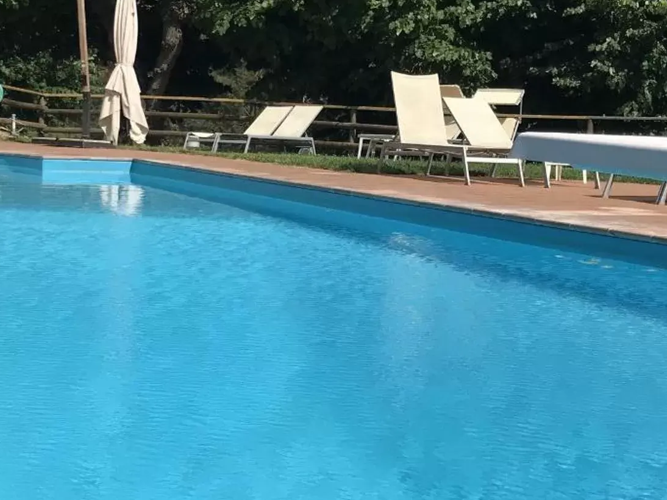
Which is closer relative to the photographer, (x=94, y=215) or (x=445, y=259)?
(x=445, y=259)

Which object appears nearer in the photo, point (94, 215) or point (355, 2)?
point (94, 215)

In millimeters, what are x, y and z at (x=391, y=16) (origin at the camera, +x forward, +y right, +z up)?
(16537, 848, 3401)

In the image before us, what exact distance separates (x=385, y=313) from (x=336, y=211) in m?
4.35

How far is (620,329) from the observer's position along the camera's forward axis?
6.22 m

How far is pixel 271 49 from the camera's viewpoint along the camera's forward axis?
18.6 m

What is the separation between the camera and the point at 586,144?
9.98 meters

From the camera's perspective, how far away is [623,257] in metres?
7.91

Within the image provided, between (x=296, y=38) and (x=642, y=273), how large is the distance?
11.9 meters

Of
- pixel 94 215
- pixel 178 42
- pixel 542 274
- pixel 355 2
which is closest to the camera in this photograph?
pixel 542 274

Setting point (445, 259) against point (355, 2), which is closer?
point (445, 259)

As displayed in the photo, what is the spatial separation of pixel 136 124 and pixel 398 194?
739 centimetres

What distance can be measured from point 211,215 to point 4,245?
2717 mm

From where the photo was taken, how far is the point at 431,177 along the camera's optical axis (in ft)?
41.6

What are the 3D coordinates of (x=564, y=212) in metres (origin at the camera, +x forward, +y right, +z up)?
(9.05, 1.84, 0.30)

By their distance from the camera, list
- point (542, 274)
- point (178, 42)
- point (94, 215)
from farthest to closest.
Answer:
point (178, 42) > point (94, 215) > point (542, 274)

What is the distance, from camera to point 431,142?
11.8m

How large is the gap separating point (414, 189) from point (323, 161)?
423 centimetres

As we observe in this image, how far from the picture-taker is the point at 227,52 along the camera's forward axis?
2010cm

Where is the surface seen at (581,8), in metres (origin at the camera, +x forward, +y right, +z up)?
(15.29, 3.34, 3.26)

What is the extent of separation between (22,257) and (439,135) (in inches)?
209

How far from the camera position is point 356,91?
1817 centimetres

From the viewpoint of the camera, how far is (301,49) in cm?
1871
